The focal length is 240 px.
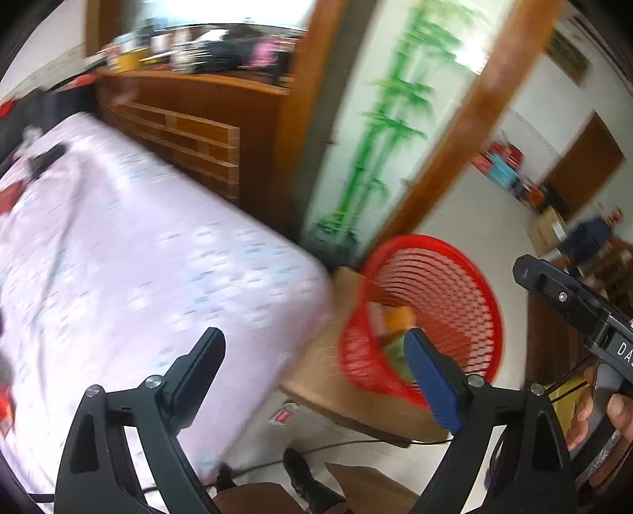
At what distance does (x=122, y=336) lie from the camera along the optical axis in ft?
0.577

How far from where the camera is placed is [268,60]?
1.054 feet

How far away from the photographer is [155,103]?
0.417 m

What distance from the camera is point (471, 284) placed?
11.22 inches

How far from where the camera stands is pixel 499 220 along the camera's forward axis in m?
1.928

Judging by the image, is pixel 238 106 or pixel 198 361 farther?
pixel 238 106

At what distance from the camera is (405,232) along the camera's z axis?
1.339 ft

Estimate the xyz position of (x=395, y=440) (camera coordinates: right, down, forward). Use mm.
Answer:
(170, 372, 390)

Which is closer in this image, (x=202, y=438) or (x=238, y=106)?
(x=202, y=438)

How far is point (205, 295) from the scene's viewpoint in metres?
0.218

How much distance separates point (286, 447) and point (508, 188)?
12.349ft

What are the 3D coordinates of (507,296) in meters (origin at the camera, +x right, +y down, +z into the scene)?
(1.456, 0.252, 1.398)

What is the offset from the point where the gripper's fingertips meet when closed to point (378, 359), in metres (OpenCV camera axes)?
(0.054, 0.047, 0.061)

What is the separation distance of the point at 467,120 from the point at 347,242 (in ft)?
1.699

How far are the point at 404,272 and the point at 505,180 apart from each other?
3363 mm

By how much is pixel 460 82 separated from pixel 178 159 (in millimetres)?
692

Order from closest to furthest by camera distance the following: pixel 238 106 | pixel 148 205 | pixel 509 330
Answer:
pixel 148 205, pixel 238 106, pixel 509 330

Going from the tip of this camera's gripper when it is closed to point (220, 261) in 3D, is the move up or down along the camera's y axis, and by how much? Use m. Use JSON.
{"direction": "up", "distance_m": 0.037}

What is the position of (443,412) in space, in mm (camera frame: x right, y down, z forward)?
(46, 54, 66)

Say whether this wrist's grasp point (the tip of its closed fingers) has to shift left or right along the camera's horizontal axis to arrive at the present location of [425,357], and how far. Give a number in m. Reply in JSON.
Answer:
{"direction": "right", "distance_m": 0.046}

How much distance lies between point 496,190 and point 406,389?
10.510 feet

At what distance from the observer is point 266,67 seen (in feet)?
1.097

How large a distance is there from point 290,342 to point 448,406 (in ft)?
0.576

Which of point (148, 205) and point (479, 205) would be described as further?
point (479, 205)

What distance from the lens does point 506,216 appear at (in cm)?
203.5

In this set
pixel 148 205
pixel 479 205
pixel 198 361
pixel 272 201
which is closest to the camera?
pixel 198 361

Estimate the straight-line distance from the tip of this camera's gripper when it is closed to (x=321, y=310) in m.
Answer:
0.126
